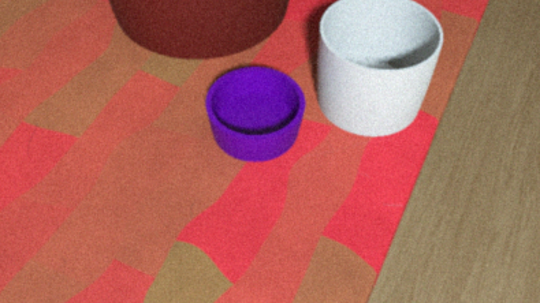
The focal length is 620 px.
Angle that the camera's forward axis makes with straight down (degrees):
39
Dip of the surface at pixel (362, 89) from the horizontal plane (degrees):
89
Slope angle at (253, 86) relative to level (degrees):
82
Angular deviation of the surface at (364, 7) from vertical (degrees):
0
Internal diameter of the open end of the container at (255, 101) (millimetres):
42
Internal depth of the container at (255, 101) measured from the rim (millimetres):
15
